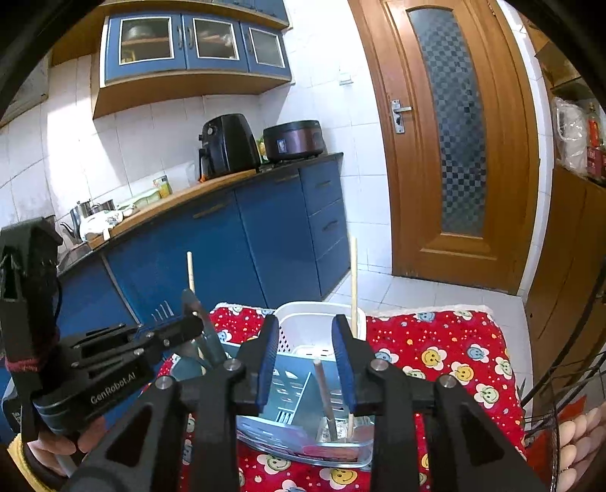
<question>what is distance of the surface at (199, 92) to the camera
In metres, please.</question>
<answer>The surface at (199, 92) sits about 0.918 metres away.</answer>
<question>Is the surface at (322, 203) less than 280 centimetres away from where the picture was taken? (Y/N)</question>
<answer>Y</answer>
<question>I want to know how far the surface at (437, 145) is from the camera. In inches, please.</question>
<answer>I'd estimate 36.1 inches.</answer>
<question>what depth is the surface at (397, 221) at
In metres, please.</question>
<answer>Approximately 1.256 metres.</answer>
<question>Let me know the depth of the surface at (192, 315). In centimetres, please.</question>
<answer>I'd say 16.9 centimetres.</answer>
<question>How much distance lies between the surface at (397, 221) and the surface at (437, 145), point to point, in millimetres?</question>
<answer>Around 506 millimetres.</answer>
